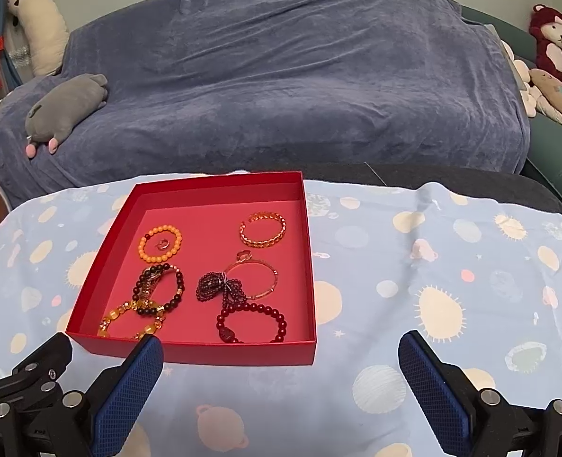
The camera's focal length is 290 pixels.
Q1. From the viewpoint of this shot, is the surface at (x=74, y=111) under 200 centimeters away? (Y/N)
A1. Y

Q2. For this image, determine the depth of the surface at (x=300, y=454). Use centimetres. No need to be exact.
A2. about 18 centimeters

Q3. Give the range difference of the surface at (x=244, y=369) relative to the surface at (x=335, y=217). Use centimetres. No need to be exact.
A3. about -15 centimeters

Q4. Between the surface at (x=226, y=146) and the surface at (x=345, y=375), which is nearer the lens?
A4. the surface at (x=345, y=375)

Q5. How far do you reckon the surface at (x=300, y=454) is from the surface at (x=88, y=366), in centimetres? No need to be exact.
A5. about 23 centimeters

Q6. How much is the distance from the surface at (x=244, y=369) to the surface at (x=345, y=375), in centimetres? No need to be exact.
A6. about 9 centimeters

